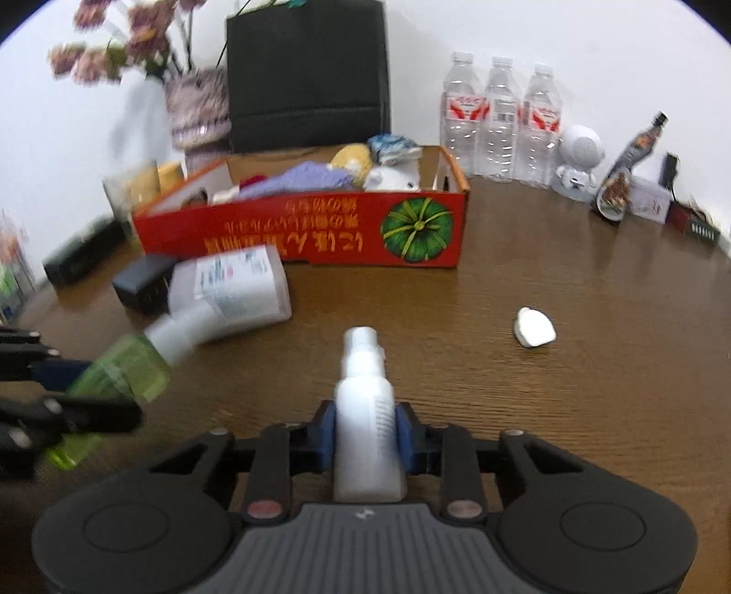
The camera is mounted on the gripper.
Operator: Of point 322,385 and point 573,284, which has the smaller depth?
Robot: point 322,385
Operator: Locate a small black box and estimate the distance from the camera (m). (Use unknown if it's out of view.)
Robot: 142,283, 0.242 m
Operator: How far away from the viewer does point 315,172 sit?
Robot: about 0.352 m
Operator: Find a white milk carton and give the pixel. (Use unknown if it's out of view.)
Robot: unknown
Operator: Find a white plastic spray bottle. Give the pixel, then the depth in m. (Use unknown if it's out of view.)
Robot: 366,411, 0.121 m
